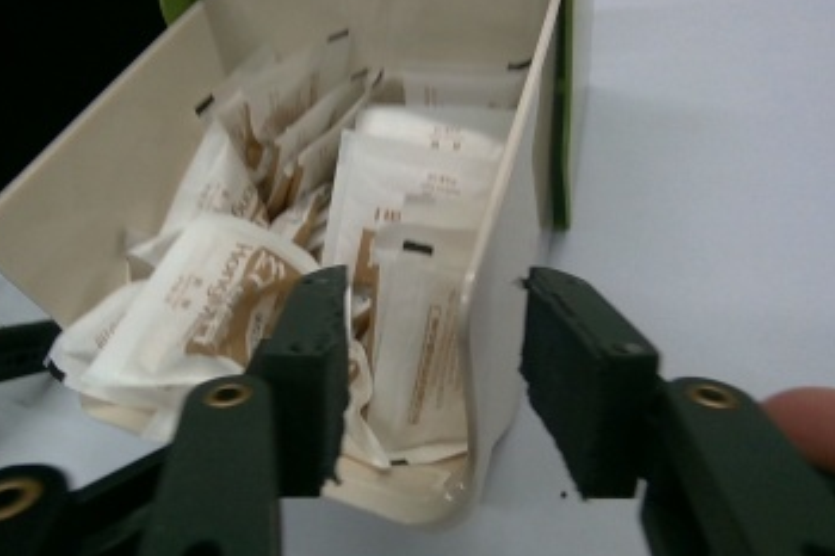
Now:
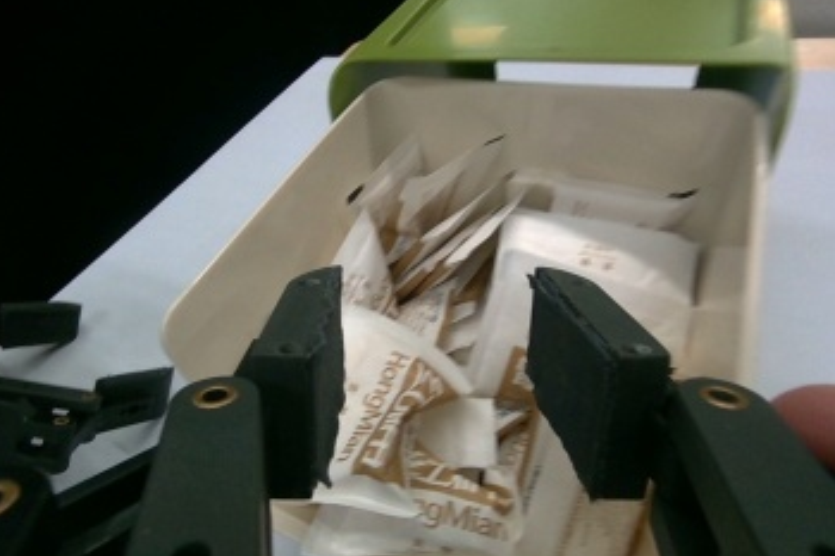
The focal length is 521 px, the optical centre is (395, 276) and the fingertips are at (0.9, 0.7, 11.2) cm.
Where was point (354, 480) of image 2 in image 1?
[189, 361]
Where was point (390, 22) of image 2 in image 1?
out of view
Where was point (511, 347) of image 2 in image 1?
[361, 230]
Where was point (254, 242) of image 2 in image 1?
[83, 149]
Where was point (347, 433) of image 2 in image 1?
[188, 322]
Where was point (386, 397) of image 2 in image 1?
[227, 285]
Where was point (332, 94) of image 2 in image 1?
[164, 0]
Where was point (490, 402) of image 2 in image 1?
[348, 289]
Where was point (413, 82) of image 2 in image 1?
out of view
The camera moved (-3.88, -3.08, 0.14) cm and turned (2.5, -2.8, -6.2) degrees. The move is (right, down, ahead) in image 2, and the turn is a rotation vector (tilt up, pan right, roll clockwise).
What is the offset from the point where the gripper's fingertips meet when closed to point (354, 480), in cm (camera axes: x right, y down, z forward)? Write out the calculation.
In image 1: (189, 361)
Lens distortion: small
Without the rotation = (189, 361) rotated by (-2.5, 2.8, 6.2) degrees = (207, 361)
Shift in x = 207 - 354 = -147 px
Pixels from centre = 207 - 395 = -188 px
Depth = (focal length × move right - pixels from centre × move ahead) / shift = (521 × (-3.88) - (-188) × 0.14) / (-147) = (-2021.48 - (-26.32)) / (-147) = -1995.16 / (-147) = 13.6 cm
Right of the camera = (x - centre x) × depth / focal length = (354 - 395) × 13.6 / 521 = -1.1 cm
Down from the camera = (y - centre y) × depth / focal length = (480 - 276) × 13.6 / 521 = 5.3 cm
From the fingertips = (right, down, depth) - fingertips = (-1.1, 5.3, 13.6) - (0.9, 0.7, 11.2) = (-2.0, 4.6, 2.4) cm
Would closing now pinch that exact spot? no
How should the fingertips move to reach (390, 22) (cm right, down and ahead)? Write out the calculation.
In image 1: out of view, so can't triangulate
Depth ≈ 20.7 cm
Right of the camera = (x - centre x) × depth / focal length = (390 - 395) × 20.7 / 521 = -0.2 cm
Down from the camera = (y - centre y) × depth / focal length = (22 - 276) × 20.7 / 521 = -10.1 cm
From the fingertips = (right, down, depth) - fingertips = (-0.2, -10.1, 20.7) - (0.9, 0.7, 11.2) = (-1.1, -10.8, 9.5) cm
Would closing now pinch that exact spot? no
